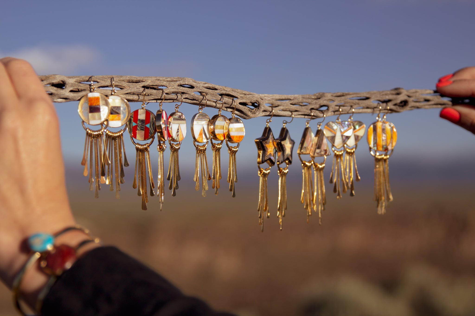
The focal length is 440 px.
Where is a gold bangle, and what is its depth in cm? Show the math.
Location: (55, 277)
Opposite edges: (36, 312), (92, 237)
Size in the image = √((92 − 36)² + (312 − 237)²) = 94 px
Actual size ≈ 5.9 cm
Depth = focal length × actual size ÷ size in the image = 440 × 5.9 ÷ 94 = 27.6 cm
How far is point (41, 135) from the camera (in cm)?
30.2
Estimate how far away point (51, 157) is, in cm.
30.5
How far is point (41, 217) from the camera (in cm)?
29.5
